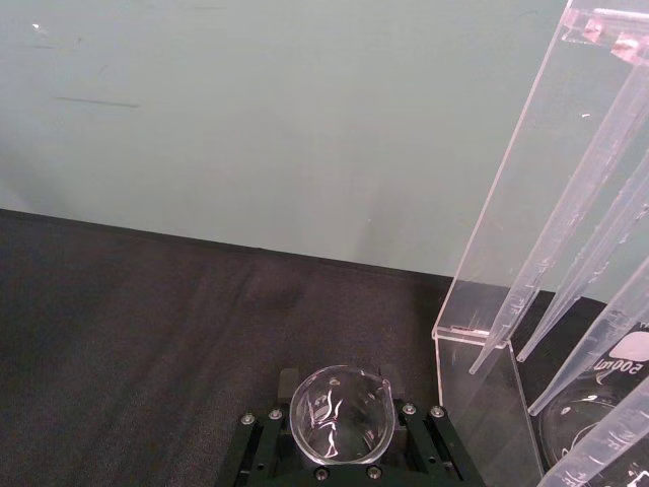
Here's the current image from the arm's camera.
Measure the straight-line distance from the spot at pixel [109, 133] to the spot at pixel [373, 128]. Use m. 0.374 metres
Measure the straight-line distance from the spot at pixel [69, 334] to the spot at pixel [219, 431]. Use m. 0.109 metres
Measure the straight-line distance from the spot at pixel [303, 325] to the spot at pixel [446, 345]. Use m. 0.089 metres
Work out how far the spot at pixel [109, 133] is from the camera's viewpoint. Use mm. 565 millimetres
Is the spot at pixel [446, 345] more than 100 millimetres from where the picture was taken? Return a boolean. true
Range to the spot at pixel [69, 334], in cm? 22.8 centimetres
